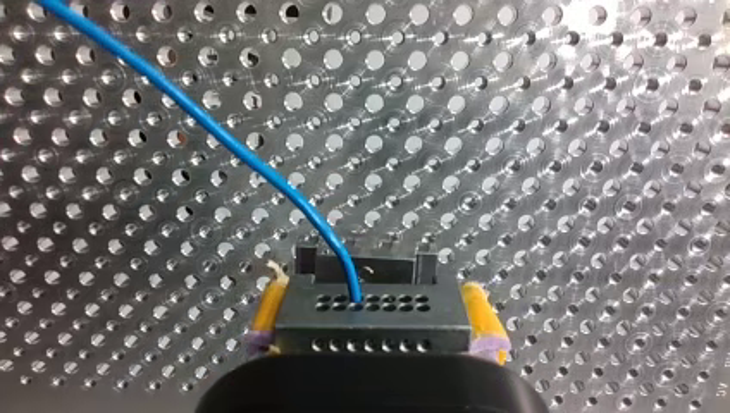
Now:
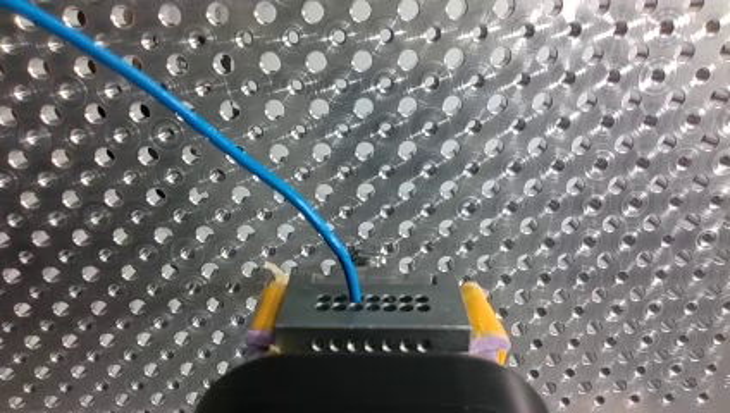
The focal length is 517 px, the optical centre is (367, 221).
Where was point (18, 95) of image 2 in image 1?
[65, 78]
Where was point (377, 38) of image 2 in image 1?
[390, 39]
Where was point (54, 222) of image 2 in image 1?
[87, 197]
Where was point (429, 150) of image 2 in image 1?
[433, 145]
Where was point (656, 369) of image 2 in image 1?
[649, 372]
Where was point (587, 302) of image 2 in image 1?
[582, 300]
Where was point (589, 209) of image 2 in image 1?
[584, 209]
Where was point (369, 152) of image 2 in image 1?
[378, 145]
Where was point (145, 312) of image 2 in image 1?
[163, 286]
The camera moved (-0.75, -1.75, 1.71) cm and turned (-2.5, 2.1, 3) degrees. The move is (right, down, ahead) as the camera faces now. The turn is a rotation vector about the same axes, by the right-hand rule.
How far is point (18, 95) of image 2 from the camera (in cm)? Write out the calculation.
Same point in image 1: (65, 78)
Lens distortion: small
Without the rotation = (65, 78) rotated by (2.5, -2.1, -3) degrees = (27, 67)
Shift in y = 67 − 95 = -28 px
Pixels from centre = 67 − 221 = -154 px
Depth = (focal length × move down − pixels from centre × move ahead) / shift = (517 × (-1.75) − (-154) × 1.71) / (-28) = (-904.75 − (-263.34)) / (-28) = -641.41 / (-28) = 22.9 cm
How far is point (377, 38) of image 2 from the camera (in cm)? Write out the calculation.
Same point in image 1: (390, 39)
Lens distortion: small
Without the rotation = (390, 39) rotated by (2.5, -2.1, -3) degrees = (361, 13)
Shift in y = 13 − 38 = -25 px
Pixels from centre = 13 − 221 = -208 px
Depth = (focal length × move down − pixels from centre × move ahead) / shift = (517 × (-1.75) − (-208) × 1.71) / (-25) = (-904.75 − (-355.68)) / (-25) = -549.07 / (-25) = 22.0 cm
